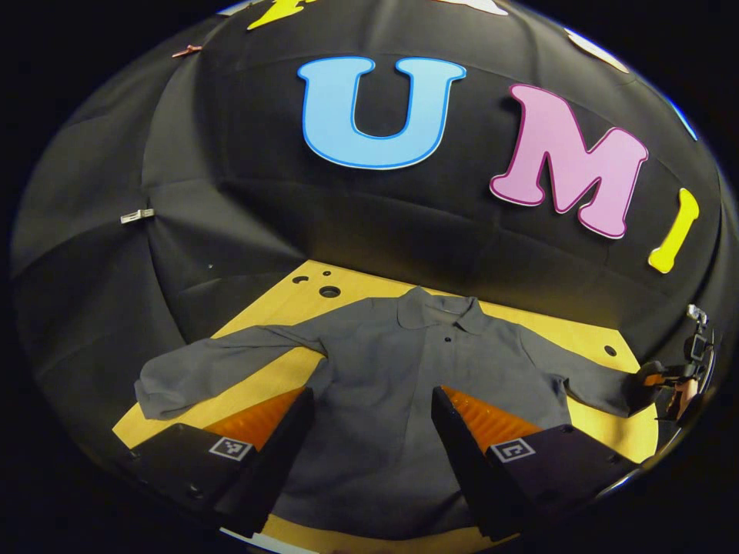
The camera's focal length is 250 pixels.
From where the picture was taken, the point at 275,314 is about 0.54 metres away.
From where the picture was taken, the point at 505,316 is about 0.58 metres away.
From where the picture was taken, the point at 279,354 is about 0.42 metres away.
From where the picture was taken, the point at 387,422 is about 0.30 metres away.
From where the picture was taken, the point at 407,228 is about 0.54 metres away.
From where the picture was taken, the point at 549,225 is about 0.41 metres away.
